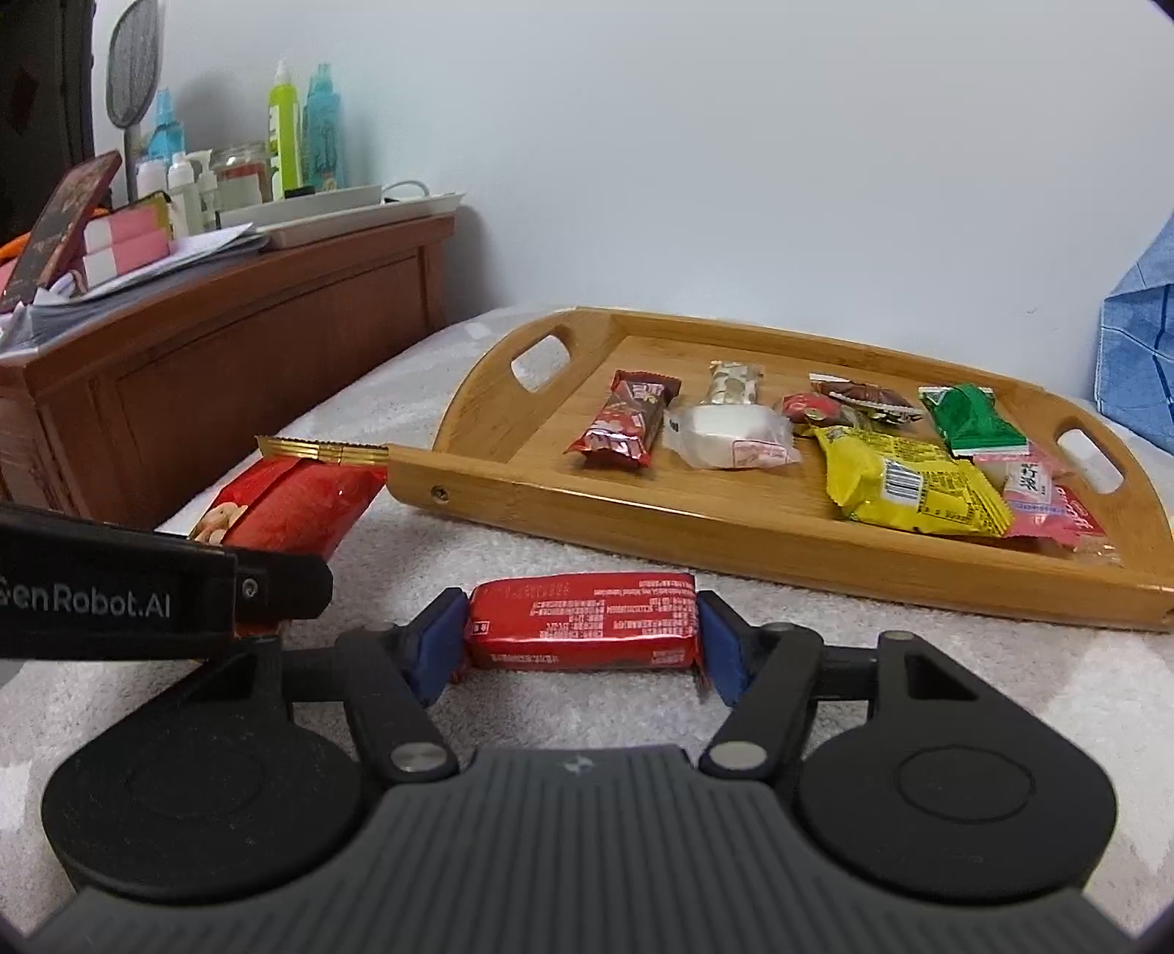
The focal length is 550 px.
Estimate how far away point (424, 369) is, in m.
0.419
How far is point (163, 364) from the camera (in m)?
0.266
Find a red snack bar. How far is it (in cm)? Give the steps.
Pixel: (572, 621)
Edges: (581, 574), (582, 669)
Span in the image = sqrt((582 - 581)^2 + (669 - 574)^2) = 95 px
Physical span: about 2.5 cm
Distance from the camera = focal length * physical span / span in the image = 550 * 2.5 / 95 = 14.5 cm
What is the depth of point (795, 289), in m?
0.560
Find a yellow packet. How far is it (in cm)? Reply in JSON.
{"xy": [882, 478], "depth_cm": 19.2}
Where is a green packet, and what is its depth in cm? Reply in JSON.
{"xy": [968, 422], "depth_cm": 23.6}
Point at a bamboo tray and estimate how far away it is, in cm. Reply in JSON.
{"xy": [495, 465], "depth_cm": 20.3}
